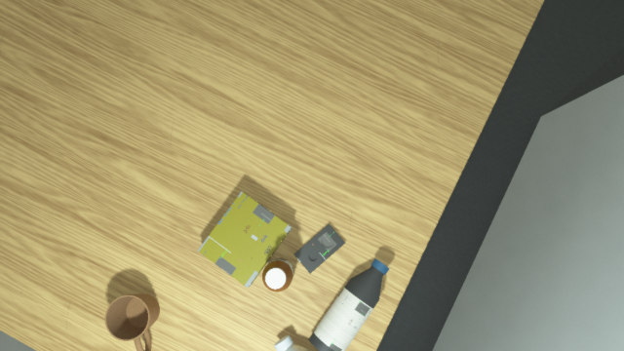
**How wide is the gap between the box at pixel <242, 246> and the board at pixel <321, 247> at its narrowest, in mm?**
29

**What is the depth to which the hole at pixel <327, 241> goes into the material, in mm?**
4

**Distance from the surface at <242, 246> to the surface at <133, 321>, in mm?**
234

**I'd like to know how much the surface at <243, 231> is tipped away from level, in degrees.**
0

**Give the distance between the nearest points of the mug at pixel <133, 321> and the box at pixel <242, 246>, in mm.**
111

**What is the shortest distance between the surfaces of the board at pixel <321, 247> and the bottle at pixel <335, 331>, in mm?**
52

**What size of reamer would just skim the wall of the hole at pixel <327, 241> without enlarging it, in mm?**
22

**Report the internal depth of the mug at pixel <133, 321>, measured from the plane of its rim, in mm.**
65

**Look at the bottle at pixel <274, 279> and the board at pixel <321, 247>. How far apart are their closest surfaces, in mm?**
13

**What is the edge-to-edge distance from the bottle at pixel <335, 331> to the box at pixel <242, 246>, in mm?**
132

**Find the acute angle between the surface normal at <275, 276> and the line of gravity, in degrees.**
1

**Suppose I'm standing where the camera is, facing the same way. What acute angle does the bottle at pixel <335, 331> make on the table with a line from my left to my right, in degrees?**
54

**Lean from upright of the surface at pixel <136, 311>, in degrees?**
90

